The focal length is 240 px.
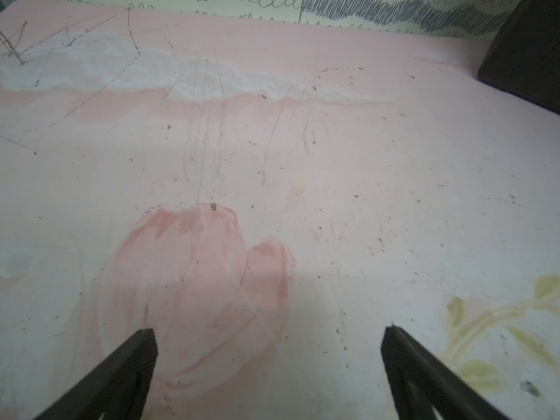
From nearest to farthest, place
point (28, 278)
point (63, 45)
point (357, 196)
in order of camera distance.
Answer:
1. point (28, 278)
2. point (357, 196)
3. point (63, 45)

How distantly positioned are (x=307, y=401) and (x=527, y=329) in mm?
143

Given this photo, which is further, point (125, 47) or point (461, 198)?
point (125, 47)

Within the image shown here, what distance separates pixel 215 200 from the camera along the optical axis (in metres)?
0.173

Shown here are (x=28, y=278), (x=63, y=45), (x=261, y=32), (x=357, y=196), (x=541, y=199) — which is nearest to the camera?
(x=28, y=278)

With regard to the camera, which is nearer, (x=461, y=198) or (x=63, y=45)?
(x=461, y=198)

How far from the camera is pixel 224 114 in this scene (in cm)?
22.0

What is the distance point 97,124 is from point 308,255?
0.200 m

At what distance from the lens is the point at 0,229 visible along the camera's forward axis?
0.466 feet

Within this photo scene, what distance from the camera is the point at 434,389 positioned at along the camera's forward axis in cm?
7.1

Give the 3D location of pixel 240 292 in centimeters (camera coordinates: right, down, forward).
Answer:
(-2.4, 4.6, 14.3)

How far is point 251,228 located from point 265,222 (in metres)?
0.011

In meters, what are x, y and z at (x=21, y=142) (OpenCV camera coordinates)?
(-0.200, -0.049, 0.177)

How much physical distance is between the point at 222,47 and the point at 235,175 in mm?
182

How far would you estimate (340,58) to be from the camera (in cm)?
29.7

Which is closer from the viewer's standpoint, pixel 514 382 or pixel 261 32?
pixel 514 382

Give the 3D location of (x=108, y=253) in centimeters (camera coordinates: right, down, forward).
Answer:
(-10.6, 2.5, 14.4)

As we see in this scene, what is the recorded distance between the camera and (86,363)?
4.58 inches

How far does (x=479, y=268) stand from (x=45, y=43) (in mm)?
443

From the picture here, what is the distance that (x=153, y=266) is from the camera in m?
0.144

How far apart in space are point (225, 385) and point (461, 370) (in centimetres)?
12.8

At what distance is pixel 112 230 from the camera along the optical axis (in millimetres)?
151

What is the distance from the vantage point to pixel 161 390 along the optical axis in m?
0.115
